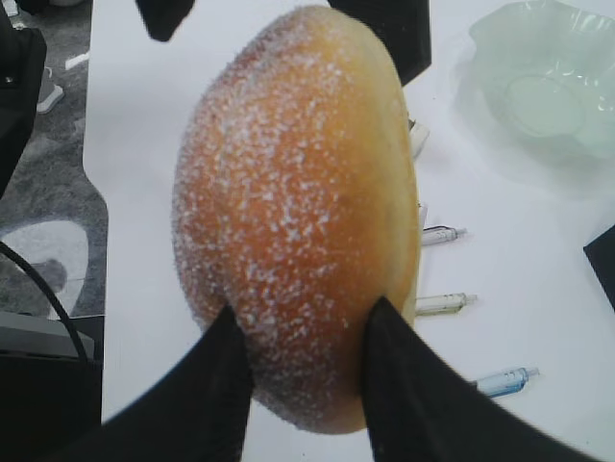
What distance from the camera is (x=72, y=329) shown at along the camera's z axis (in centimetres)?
39.4

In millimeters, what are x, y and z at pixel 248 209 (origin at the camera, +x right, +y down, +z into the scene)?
(-13, -1, 96)

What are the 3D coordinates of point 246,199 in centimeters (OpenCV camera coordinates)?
(-1.3, -0.3, 9.7)

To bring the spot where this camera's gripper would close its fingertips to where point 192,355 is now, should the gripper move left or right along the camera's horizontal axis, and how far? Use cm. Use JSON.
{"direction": "left", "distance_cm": 2.1}

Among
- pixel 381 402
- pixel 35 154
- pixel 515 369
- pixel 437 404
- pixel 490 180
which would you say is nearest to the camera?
pixel 437 404

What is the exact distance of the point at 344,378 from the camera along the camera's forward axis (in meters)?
0.11

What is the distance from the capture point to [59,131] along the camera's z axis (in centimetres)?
141.1

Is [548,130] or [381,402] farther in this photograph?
[548,130]

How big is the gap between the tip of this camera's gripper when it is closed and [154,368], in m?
0.29

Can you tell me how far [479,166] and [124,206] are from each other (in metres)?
0.35

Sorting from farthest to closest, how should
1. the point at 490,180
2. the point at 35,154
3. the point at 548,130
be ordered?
the point at 35,154, the point at 548,130, the point at 490,180

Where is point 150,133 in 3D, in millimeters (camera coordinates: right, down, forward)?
(-161, -81, 480)

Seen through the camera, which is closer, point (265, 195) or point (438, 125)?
point (265, 195)

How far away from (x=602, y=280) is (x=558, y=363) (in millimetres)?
96

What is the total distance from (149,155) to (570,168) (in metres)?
0.43

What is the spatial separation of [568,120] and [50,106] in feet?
4.67

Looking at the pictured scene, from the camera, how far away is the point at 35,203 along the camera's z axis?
128.7 cm

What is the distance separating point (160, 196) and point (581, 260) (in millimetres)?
399

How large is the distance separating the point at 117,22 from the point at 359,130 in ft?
1.82

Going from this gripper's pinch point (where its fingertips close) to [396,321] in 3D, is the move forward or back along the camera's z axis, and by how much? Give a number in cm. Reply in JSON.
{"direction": "back", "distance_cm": 1.9}

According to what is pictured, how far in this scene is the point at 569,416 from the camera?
372 millimetres

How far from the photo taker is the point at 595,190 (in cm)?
48.7

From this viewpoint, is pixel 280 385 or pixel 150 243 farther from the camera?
pixel 150 243

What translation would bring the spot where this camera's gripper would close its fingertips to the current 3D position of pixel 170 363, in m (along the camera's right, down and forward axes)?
(-0.106, 0.090, 0.246)

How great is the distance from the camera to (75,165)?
1.35 metres

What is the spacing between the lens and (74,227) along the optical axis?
1.26 metres

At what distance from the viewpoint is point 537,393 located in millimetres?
379
